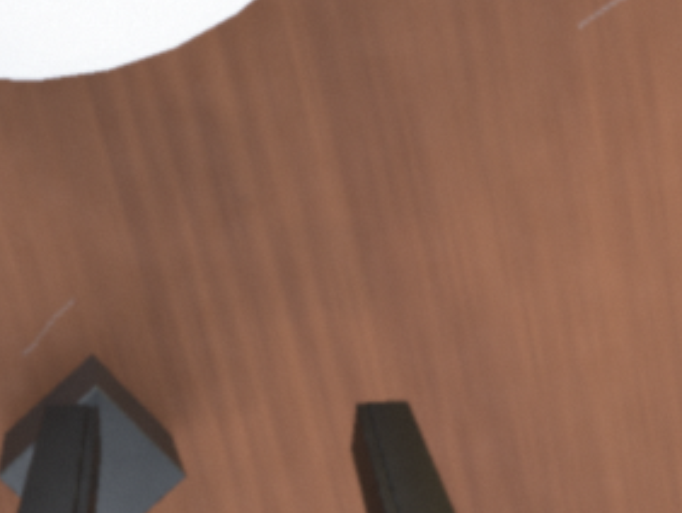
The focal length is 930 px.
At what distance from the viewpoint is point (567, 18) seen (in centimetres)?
23.8

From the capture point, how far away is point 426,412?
0.795ft

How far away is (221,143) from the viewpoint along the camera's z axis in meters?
0.217

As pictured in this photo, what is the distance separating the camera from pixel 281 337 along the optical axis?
0.748 feet

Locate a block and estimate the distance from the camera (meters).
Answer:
(126, 451), 0.191 meters

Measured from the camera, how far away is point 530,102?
9.37 inches
